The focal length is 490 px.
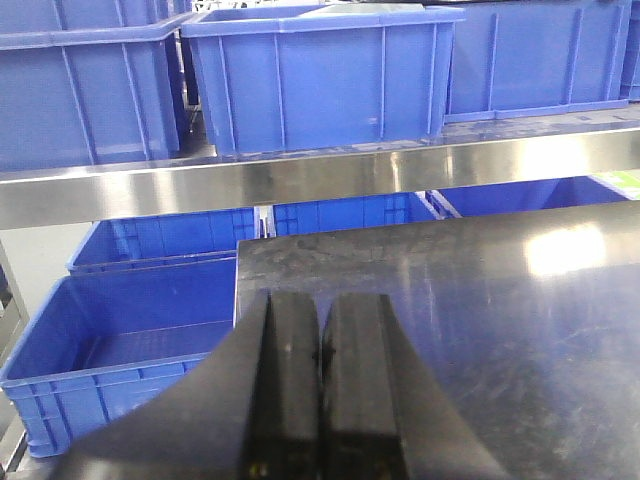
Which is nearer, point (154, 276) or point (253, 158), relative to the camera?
point (253, 158)

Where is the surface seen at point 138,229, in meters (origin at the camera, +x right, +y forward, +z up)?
(-0.521, 1.515, -0.030)

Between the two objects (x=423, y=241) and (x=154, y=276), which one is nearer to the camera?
(x=423, y=241)

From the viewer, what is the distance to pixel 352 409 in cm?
7.8

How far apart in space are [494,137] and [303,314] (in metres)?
0.598

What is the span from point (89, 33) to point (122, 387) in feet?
1.862

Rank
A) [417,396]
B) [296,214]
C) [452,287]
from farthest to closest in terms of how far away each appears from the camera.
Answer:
[296,214]
[452,287]
[417,396]

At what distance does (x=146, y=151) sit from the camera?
2.065 feet

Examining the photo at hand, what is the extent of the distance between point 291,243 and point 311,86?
0.671 feet

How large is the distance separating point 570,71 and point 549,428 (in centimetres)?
61.9

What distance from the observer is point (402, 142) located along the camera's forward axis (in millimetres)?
653

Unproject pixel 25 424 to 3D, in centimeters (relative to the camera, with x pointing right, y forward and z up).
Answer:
(-47.5, 83.3, -34.4)

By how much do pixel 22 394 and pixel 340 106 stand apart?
0.681 m

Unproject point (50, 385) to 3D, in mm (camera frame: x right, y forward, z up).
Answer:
(-417, 804, -268)

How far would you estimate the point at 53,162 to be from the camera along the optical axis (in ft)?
2.026

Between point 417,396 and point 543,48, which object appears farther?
point 543,48

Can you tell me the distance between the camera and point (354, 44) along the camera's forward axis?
2.035ft

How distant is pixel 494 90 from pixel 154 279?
82.0 centimetres

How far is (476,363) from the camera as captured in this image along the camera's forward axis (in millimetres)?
410

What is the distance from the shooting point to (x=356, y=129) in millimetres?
665

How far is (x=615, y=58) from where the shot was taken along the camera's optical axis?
77.7 centimetres

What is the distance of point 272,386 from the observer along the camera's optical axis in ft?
0.289

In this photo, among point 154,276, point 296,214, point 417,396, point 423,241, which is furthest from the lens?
point 296,214
